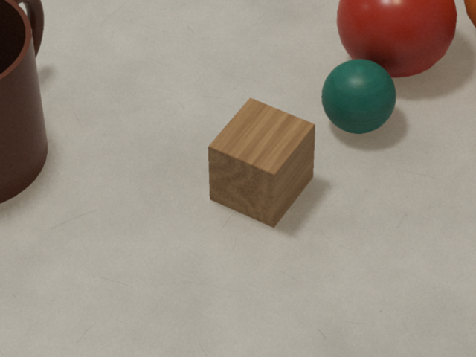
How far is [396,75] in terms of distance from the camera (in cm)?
88.3

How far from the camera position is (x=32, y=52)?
31.69 inches

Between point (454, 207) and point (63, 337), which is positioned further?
point (454, 207)

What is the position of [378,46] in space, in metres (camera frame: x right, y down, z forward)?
(0.081, -0.076, 0.865)

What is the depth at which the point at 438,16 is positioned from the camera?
86.4 cm

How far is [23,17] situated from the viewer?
31.95 inches

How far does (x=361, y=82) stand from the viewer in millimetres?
843

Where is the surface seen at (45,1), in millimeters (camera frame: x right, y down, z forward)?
(-122, -112, 955)

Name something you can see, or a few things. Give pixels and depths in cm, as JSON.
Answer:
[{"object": "block", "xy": [261, 161], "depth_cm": 79.8}]

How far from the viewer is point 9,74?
2.566 feet

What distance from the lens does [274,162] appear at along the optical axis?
79.8 centimetres

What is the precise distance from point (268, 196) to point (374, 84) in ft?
0.309

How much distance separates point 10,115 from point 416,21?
0.778ft

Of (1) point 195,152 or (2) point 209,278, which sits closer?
(2) point 209,278

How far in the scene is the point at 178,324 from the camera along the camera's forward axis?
0.779 meters

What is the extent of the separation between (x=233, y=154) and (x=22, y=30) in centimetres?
13.5

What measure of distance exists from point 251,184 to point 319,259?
54mm
